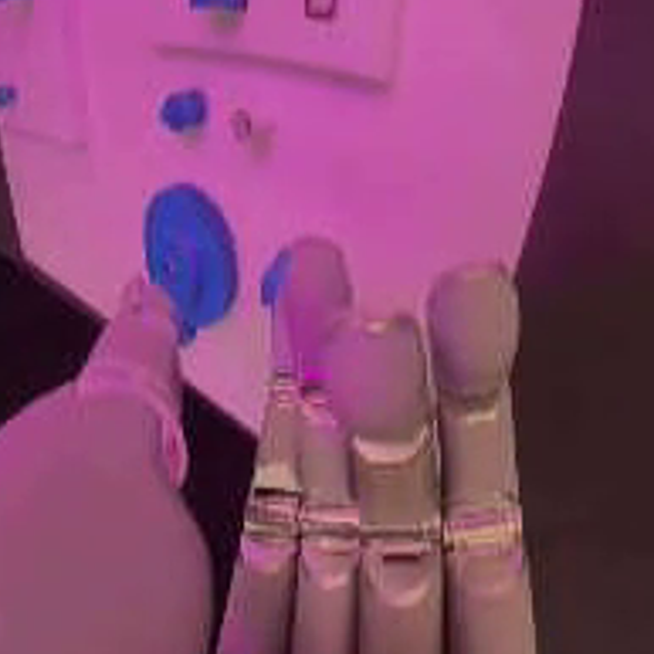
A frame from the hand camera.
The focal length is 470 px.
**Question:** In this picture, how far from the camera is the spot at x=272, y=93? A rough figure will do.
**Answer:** approximately 0.18 metres

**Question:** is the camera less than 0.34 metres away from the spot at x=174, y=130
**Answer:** yes

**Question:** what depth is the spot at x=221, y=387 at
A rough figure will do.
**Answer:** approximately 0.27 metres

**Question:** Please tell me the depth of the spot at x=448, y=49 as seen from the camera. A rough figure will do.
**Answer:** approximately 0.14 metres

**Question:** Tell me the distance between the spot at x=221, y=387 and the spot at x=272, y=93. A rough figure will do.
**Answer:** approximately 0.15 metres

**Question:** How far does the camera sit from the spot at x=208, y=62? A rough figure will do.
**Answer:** approximately 0.19 metres

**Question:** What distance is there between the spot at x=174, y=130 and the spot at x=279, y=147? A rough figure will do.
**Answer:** approximately 0.05 metres

